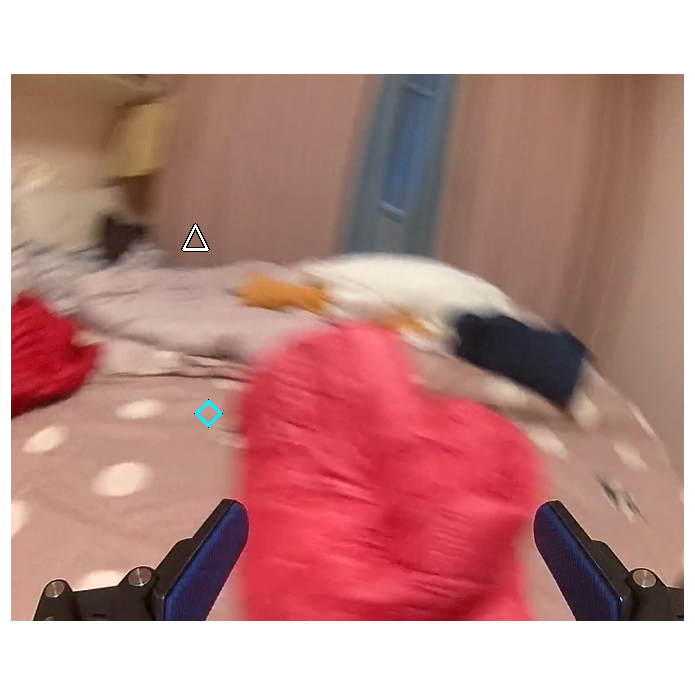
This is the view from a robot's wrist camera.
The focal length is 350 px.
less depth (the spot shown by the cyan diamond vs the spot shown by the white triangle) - the spot shown by the cyan diamond
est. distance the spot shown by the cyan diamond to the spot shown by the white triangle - 128cm
